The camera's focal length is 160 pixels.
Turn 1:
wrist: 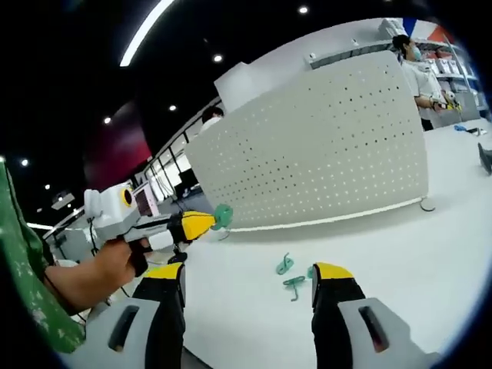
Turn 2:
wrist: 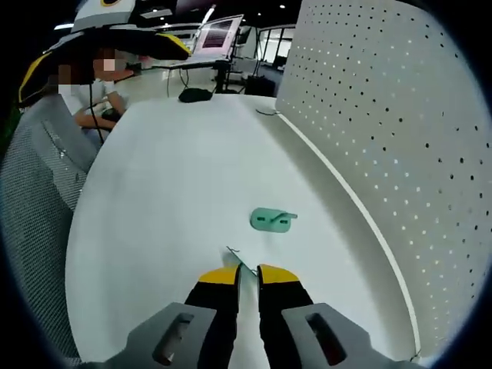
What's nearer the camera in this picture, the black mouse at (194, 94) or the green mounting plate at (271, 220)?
green mounting plate
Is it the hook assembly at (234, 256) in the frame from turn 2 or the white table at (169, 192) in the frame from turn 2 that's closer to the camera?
hook assembly
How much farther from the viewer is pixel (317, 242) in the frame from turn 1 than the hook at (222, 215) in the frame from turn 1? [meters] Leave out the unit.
0.122
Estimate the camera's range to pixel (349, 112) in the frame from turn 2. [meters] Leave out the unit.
0.206
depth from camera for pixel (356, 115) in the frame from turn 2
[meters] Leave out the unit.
0.196
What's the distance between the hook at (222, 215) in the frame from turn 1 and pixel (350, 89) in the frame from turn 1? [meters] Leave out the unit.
0.356
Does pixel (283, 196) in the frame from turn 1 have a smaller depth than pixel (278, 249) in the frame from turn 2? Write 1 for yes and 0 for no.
0
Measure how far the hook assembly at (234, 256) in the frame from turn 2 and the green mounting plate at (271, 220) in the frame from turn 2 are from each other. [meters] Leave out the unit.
0.056
